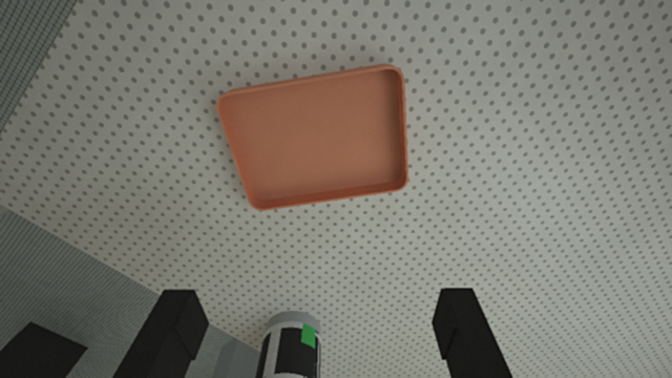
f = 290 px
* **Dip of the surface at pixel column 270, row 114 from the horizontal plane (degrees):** 0°
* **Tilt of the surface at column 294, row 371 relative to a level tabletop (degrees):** 90°
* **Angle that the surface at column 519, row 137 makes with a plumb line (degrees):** 90°
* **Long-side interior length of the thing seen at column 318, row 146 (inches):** 5.4 inches
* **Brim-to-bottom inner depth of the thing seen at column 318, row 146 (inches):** 0.6 inches
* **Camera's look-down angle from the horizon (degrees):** 62°
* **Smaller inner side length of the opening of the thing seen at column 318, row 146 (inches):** 3.9 inches
